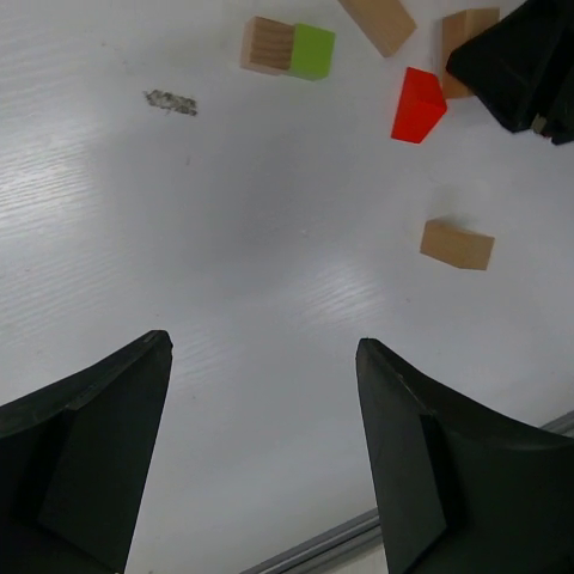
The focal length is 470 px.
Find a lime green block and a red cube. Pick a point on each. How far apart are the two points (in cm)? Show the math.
Lime green block: pixel (312, 42), depth ≈ 27.5 cm
Red cube: pixel (421, 108), depth ≈ 31.2 cm
Offset in the image plane ≈ 7.9 cm
Depth offset = 31.2 − 27.5 = 3.7 cm
Distance = √(offset in the image plane² + depth offset²) = √(7.9² + 3.7²) = 8.7 cm
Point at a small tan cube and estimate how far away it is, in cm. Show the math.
Pixel: (449, 244)
Edges: (423, 235), (489, 257)
Apparent size = √((489 − 423)² + (257 − 235)²) = 70 px
Real size ≈ 5.2 cm
Distance = focal length × real size / apparent size = 470 × 5.2 / 70 = 34.9 cm
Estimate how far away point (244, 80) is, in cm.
29.3
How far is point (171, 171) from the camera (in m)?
0.30
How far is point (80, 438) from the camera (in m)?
0.09
